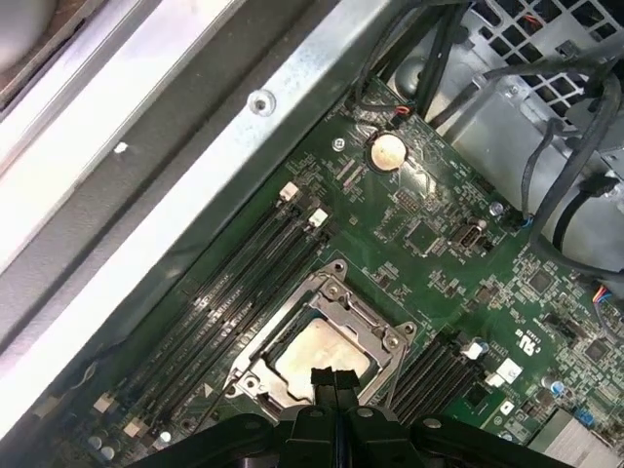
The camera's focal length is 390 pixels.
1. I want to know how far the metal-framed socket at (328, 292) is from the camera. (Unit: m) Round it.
The metal-framed socket at (328, 292) sits about 0.22 m away.
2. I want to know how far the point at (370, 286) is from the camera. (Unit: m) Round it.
The point at (370, 286) sits about 0.23 m away.
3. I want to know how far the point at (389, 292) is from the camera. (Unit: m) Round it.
The point at (389, 292) sits about 0.23 m away.
